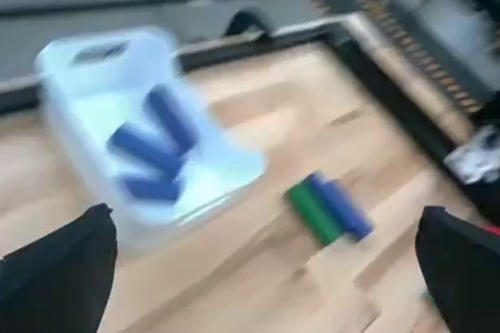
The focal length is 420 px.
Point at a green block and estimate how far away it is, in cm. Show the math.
Position in the image: (318, 220)
Opposite edges: (292, 187), (333, 240)
Apparent size = √((333 − 292)² + (240 − 187)²) = 67 px
Actual size ≈ 7.2 cm
Depth = focal length × actual size ÷ apparent size = 420 × 7.2 ÷ 67 = 45.1 cm
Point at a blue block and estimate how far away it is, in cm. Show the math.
Position in the image: (338, 204)
Opposite edges: (313, 174), (365, 237)
Apparent size = √((365 − 313)² + (237 − 174)²) = 82 px
Actual size ≈ 9.1 cm
Depth = focal length × actual size ÷ apparent size = 420 × 9.1 ÷ 82 = 46.6 cm
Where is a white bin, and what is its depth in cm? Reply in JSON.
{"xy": [103, 69], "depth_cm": 42.6}
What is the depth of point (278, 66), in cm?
62.5
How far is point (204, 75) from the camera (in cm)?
54.7
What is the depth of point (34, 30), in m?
1.619
